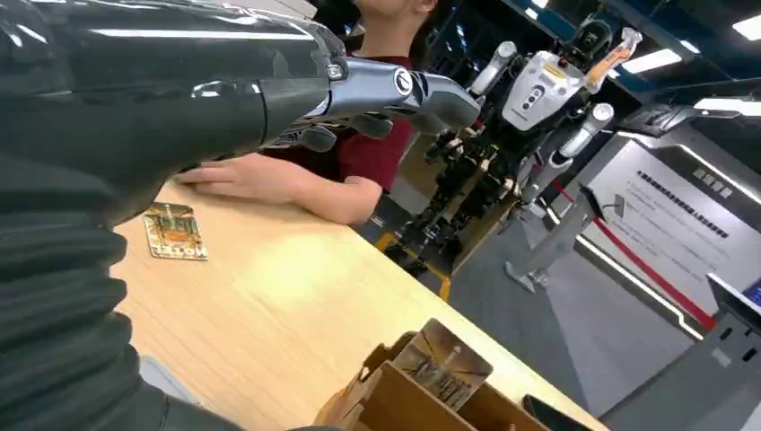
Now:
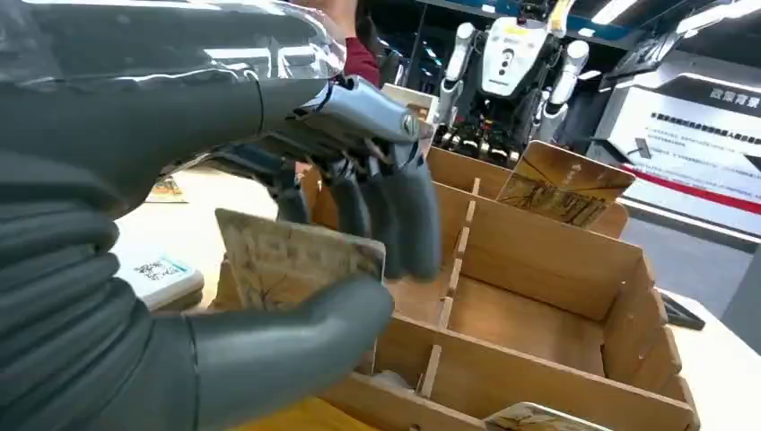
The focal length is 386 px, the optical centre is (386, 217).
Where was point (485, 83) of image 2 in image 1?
[506, 110]
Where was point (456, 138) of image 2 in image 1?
[460, 149]
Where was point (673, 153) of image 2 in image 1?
[641, 213]
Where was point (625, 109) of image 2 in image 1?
[617, 159]
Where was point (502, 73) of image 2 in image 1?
[525, 107]
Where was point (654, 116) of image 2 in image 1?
[639, 174]
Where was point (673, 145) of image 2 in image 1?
[644, 206]
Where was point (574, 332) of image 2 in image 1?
out of view
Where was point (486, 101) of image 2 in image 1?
[500, 127]
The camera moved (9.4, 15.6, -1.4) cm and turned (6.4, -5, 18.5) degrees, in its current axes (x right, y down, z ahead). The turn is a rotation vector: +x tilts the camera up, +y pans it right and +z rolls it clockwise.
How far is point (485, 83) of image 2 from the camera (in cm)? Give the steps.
Match in image 1: (506, 110)
Lens distortion: small
Without the rotation = (506, 110) rotated by (-6.4, 5, -18.5) degrees = (506, 115)
Shift in y = 115 - 83 = 32 px
Pixels from centre = 115 - 217 = -102 px
Depth = (focal length · move down - pixels from centre · move ahead) / shift = (386 · 15.6 - (-102) · (-1.4)) / 32 = (6021.6 - 142.8) / 32 = 5878.8 / 32 = 183.7 cm
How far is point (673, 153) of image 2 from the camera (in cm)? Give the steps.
Match in image 1: (641, 213)
Lens distortion: small
Without the rotation = (641, 213) rotated by (-6.4, 5, -18.5) degrees = (681, 165)
Shift in y = 165 - 153 = 12 px
Pixels from centre = 165 - 217 = -52 px
Depth = (focal length · move down - pixels from centre · move ahead) / shift = (386 · 15.6 - (-52) · (-1.4)) / 12 = (6021.6 - 72.8) / 12 = 5948.8 / 12 = 495.7 cm
